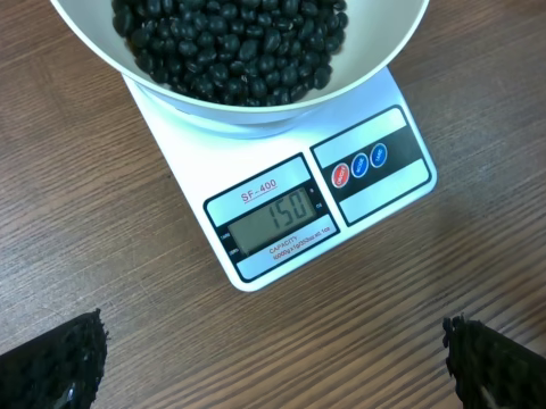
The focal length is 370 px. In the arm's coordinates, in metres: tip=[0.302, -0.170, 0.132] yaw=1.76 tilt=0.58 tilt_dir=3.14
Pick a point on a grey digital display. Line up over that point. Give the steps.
Grey digital display: pixel (288, 214)
Spot straight below the gripper: (256, 285)
Error right in the image ≈ 0.018 m
Error up in the image ≈ 0.042 m
Image right, in the arm's axes = (cos(yaw), sin(yaw)) = (cos(1.76), sin(1.76)) = (-0.188, 0.982)
Image up, in the arm's axes = (-sin(yaw), cos(yaw)) = (-0.982, -0.188)
Move = error right * image right + error up * image up = 0.018 * (-0.188, 0.982) + 0.042 * (-0.982, -0.188) = (-0.045, 0.010) m
Goal = tip + move = (0.302, -0.170) + (-0.045, 0.010) = (0.257, -0.160) m
Length of the move = sqrt((-0.045)^2 + 0.010^2) = 0.046 m
Lined up to begin with (within 0.02 m)? 0.046 >= 0.02, so no
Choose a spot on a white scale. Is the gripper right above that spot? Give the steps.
White scale: pixel (288, 191)
Spot straight below the gripper: (256, 285)
Error right in the image ≈ 0.018 m
Error up in the image ≈ 0.056 m
Image right, in the arm's axes = (cos(yaw), sin(yaw)) = (cos(1.76), sin(1.76)) = (-0.188, 0.982)
Image up, in the arm's axes = (-sin(yaw), cos(yaw)) = (-0.982, -0.188)
Move = error right * image right + error up * image up = 0.018 * (-0.188, 0.982) + 0.056 * (-0.982, -0.188) = (-0.058, 0.007) m
Goal = tip + move = (0.302, -0.170) + (-0.058, 0.007) = (0.244, -0.163) m
Length of the move = sqrt((-0.058)^2 + 0.007^2) = 0.058 m
Lined up (within 0.02 m)? 0.058 >= 0.02, so no
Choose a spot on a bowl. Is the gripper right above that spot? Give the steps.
Bowl: pixel (383, 18)
Spot straight below the gripper: (256, 285)
Error right in the image ≈ 0.058 m
Error up in the image ≈ 0.138 m
Image right, in the arm's axes = (cos(yaw), sin(yaw)) = (cos(1.76), sin(1.76)) = (-0.188, 0.982)
Image up, in the arm's axes = (-sin(yaw), cos(yaw)) = (-0.982, -0.188)
Move = error right * image right + error up * image up = 0.058 * (-0.188, 0.982) + 0.138 * (-0.982, -0.188) = (-0.146, 0.031) m
Goal = tip + move = (0.302, -0.170) + (-0.146, 0.031) = (0.156, -0.139) m
Length of the move = sqrt((-0.146)^2 + 0.031^2) = 0.149 m
Lined up (within 0.02 m)? 0.149 >= 0.02, so no
